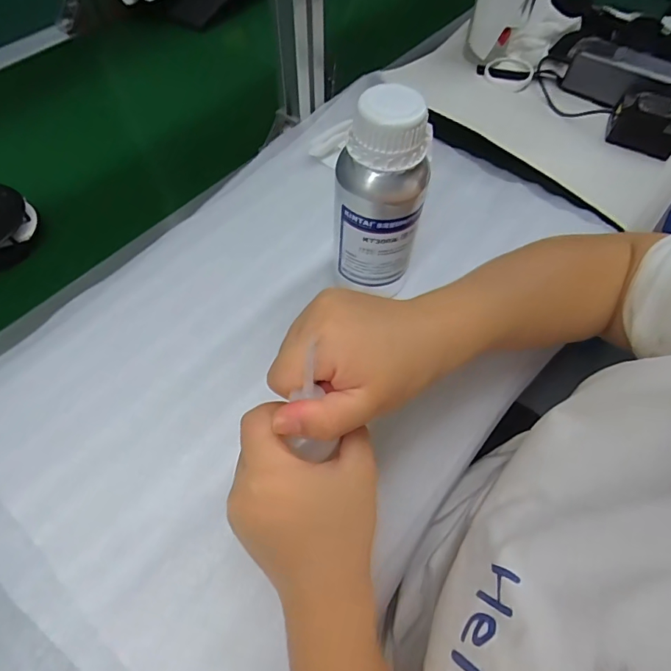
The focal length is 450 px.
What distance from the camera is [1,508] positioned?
0.327 metres

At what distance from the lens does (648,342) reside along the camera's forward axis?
304mm

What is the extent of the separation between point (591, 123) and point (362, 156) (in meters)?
0.427

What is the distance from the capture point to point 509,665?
208mm

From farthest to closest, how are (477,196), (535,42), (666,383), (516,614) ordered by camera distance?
(535,42) > (477,196) > (666,383) > (516,614)

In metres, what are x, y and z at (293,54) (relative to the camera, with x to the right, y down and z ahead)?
(-0.043, -0.293, 0.472)

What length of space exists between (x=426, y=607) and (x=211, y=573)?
18.1cm

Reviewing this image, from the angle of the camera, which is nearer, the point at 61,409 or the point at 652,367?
the point at 652,367

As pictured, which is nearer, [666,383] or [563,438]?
[666,383]

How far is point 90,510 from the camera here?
330mm

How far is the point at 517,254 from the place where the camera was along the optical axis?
332 mm

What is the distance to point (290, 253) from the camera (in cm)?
45.6

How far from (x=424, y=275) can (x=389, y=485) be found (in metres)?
0.246

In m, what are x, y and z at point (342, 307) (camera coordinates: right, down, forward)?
(0.004, -0.015, 0.242)

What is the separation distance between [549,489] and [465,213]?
0.334 m

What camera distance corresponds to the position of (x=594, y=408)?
0.271 metres

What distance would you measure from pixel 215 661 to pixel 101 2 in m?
0.849

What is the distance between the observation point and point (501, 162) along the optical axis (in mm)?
520

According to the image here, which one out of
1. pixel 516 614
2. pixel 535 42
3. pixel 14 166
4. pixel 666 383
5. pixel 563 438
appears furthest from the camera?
pixel 14 166

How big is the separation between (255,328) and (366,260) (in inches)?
4.71

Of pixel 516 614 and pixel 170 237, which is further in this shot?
pixel 170 237

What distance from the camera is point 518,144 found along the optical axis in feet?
1.980

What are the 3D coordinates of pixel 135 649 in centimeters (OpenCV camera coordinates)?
(-13.0, 20.3, 29.3)
